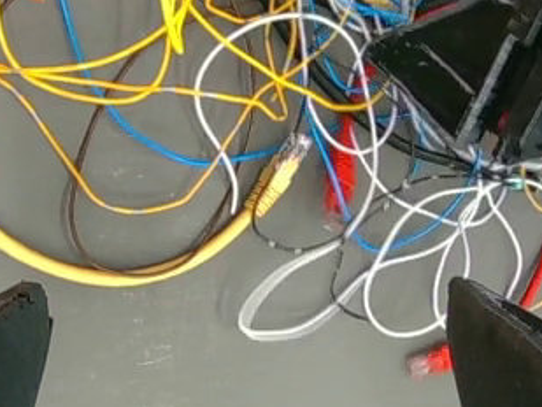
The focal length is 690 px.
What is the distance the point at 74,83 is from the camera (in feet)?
0.901

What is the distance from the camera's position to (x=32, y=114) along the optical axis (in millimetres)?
266

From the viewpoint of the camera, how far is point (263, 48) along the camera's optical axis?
1.041 feet

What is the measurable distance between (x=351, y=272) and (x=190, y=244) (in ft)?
0.309

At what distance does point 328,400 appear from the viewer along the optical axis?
35.6 cm

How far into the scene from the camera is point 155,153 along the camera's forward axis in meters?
0.296

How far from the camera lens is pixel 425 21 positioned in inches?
12.14

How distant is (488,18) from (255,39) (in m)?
0.101

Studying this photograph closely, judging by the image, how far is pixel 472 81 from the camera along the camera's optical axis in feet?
0.965

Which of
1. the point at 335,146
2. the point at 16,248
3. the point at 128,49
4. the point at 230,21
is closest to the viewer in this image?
the point at 16,248

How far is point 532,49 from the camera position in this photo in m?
0.270

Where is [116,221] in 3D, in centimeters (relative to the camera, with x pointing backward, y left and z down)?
(-28.8, 6.6, 0.8)

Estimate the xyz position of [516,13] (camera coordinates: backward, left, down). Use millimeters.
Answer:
(-270, -95, -74)

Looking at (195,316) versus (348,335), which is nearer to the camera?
(195,316)

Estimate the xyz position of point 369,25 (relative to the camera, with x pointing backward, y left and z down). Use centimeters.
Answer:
(-34.1, -4.8, -8.8)

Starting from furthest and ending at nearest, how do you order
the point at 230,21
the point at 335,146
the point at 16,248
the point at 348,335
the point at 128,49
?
the point at 348,335 → the point at 335,146 → the point at 230,21 → the point at 128,49 → the point at 16,248

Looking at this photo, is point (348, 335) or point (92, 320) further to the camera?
point (348, 335)

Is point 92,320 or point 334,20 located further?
point 334,20

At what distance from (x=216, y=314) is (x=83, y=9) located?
5.75 inches

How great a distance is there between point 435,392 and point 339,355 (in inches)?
3.07

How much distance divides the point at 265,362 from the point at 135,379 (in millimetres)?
67

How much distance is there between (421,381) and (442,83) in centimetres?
17.6

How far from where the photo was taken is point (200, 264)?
31.1cm
